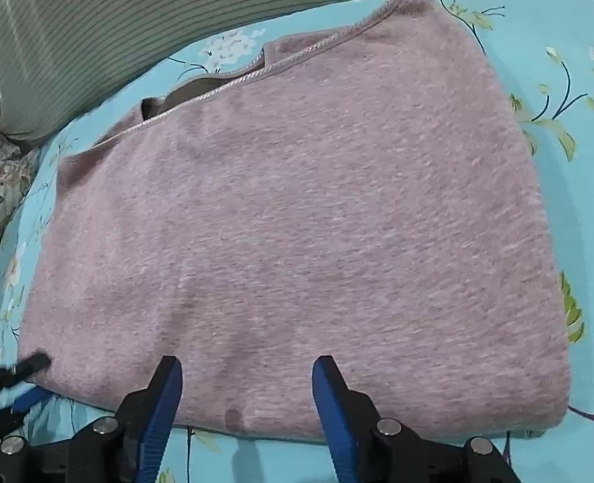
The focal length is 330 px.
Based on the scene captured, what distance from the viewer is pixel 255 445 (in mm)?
154

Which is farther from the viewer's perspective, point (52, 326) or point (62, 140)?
point (62, 140)

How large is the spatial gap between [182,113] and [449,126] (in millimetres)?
232

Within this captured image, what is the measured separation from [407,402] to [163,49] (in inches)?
17.79

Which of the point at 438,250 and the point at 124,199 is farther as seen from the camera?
the point at 124,199

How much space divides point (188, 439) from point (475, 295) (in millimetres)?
182

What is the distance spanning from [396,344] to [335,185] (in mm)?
99

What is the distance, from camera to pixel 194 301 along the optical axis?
19.6 centimetres

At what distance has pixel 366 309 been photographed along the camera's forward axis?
15.2 cm

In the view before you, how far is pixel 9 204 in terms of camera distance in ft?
1.57

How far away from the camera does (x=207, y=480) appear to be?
0.15m

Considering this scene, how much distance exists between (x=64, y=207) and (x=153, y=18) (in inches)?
10.31

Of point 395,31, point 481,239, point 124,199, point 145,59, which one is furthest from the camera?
point 145,59

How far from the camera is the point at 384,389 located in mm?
127

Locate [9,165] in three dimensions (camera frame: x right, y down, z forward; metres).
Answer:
(-0.593, -0.186, 0.484)

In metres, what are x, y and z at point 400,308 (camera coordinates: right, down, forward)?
(0.048, 0.029, 0.142)

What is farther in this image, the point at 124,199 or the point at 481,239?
the point at 124,199

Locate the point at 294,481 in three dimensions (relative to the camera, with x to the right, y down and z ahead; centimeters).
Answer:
(0.3, 12.0, 13.3)

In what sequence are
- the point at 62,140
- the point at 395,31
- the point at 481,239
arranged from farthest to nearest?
the point at 62,140
the point at 395,31
the point at 481,239

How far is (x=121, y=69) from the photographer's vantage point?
380mm

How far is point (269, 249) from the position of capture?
7.60 inches

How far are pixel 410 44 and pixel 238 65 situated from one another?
7.04 inches

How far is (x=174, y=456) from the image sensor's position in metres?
0.17
